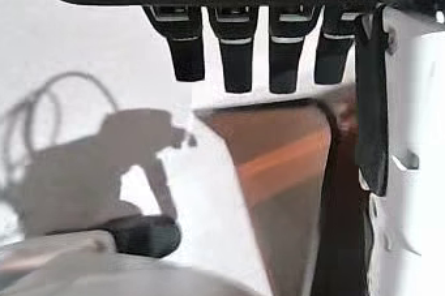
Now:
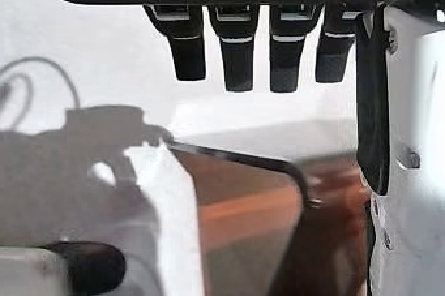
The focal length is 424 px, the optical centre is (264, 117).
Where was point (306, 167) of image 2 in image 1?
[331, 98]
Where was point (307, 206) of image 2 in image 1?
[335, 137]
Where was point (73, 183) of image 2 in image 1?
[117, 165]
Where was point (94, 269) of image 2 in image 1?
[153, 238]
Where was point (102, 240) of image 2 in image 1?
[154, 212]
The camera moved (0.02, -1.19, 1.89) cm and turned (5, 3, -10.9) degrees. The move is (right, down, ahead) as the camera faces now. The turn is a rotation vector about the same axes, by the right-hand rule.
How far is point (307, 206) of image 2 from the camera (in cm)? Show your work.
In image 1: (335, 137)
Lens distortion: small
With the camera's turn undone = (335, 137) rotated by (-5, -3, 10.9) degrees = (304, 185)
Shift in y = 185 − 206 = -21 px
Pixels from centre = 185 − 117 = 68 px
Depth = (focal length × move down − pixels from centre × move ahead) / shift = (424 × (-1.19) − 68 × 1.89) / (-21) = (-504.56 − 128.52) / (-21) = -633.08 / (-21) = 30.1 cm
